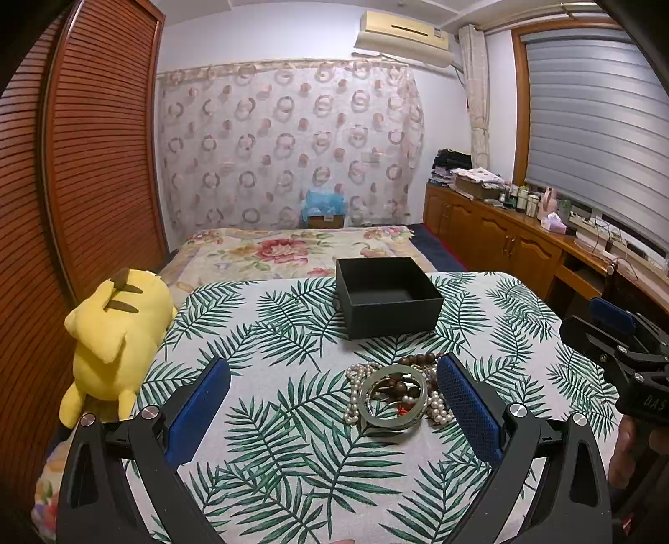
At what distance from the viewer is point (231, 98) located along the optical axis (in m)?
1.552

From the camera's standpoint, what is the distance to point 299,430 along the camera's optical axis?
0.218m

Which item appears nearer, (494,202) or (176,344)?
(176,344)

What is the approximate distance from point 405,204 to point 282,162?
116.3 centimetres

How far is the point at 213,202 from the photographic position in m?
1.959

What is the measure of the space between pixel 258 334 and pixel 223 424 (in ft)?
0.463

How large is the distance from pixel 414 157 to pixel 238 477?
7.956 feet

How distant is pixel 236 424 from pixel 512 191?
2.115m

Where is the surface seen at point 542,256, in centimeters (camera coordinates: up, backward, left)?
(15.8, -106.4, -114.5)

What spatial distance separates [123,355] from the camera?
397mm

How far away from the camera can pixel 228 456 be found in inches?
7.30

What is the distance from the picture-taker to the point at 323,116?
1.788 m

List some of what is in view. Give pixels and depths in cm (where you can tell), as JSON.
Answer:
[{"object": "empty black open box", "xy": [387, 295], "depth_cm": 42.2}, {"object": "slatted wardrobe", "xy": [96, 147]}, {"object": "pale green bangle", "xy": [393, 396]}, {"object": "white pearl string", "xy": [354, 393]}, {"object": "floral cover", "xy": [293, 251], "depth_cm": 126.6}, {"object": "yellow plush toy", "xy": [113, 335]}]

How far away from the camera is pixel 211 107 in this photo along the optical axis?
154.6cm

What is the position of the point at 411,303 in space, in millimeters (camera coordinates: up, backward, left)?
(-23, -312, -97)

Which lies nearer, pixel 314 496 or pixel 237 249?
pixel 314 496

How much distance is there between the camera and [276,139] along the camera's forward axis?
1.819 metres

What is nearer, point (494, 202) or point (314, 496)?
point (314, 496)
